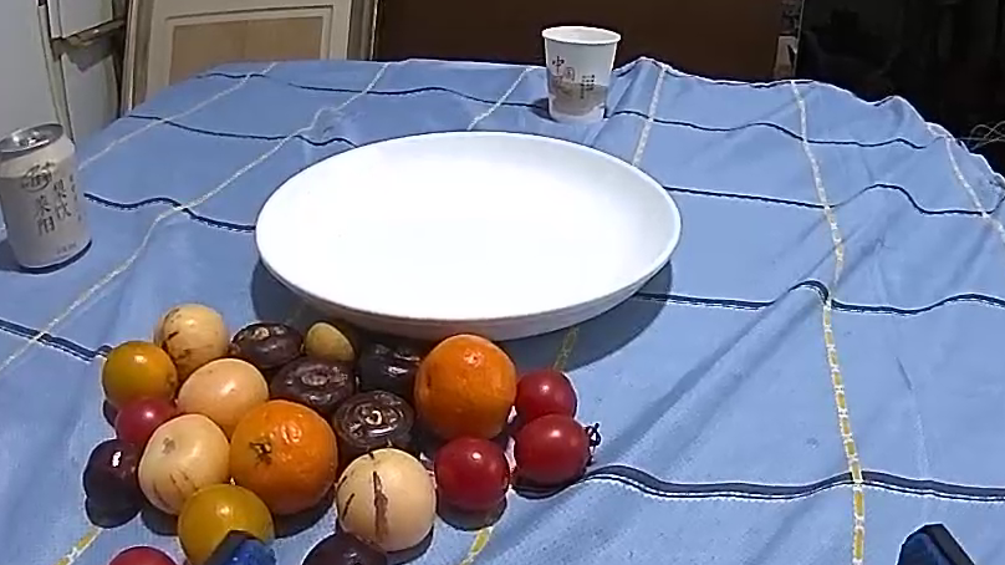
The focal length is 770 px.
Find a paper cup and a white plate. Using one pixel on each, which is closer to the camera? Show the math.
Paper cup: pixel (575, 52), depth ≈ 67.1 cm
White plate: pixel (430, 238), depth ≈ 48.5 cm
Comparison: 48.5 < 67.1
Closer to the camera: white plate
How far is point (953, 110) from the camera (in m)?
1.380
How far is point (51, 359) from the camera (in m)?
0.360
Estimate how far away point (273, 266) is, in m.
0.386
